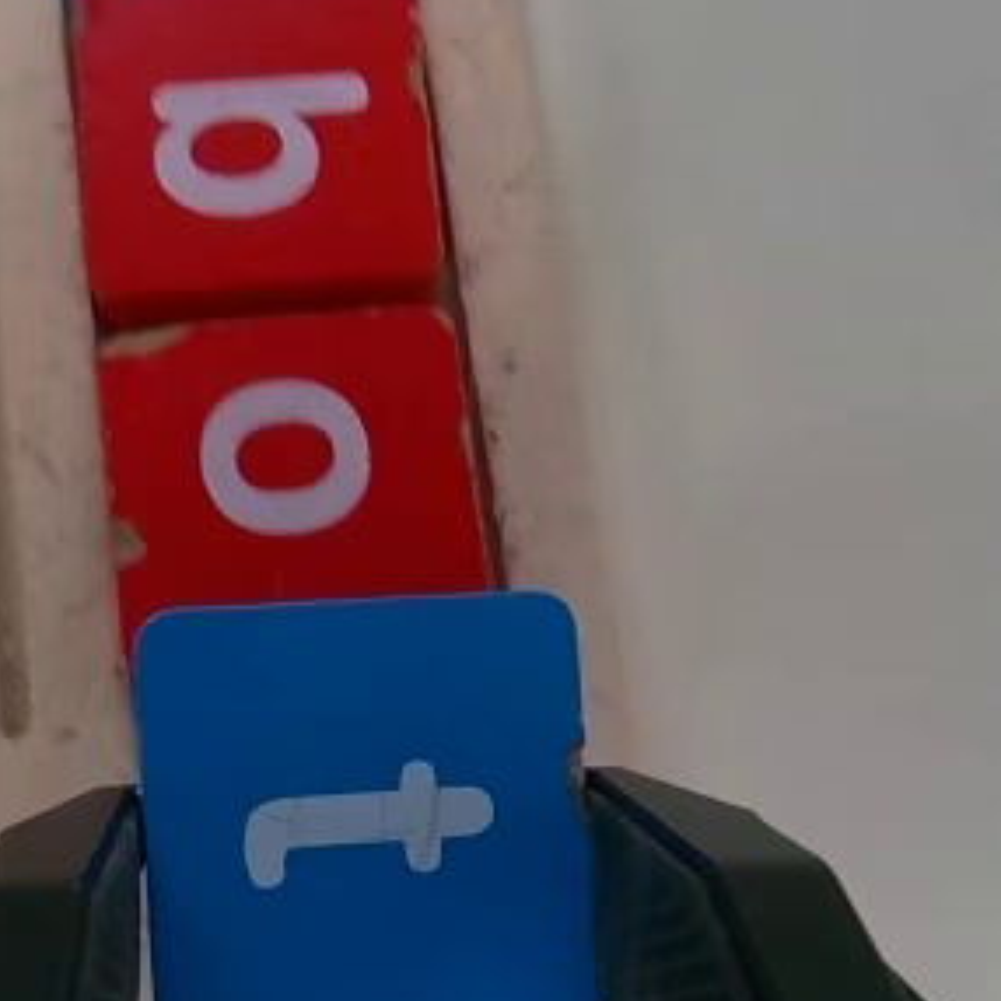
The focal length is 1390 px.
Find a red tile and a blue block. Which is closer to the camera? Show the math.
Red tile: pixel (257, 124), depth ≈ 11.8 cm
Blue block: pixel (404, 904), depth ≈ 9.5 cm
Compare the depths: 9.5 < 11.8
Answer: blue block
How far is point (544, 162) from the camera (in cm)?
13.4
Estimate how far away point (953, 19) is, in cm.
14.2
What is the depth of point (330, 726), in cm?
9.6
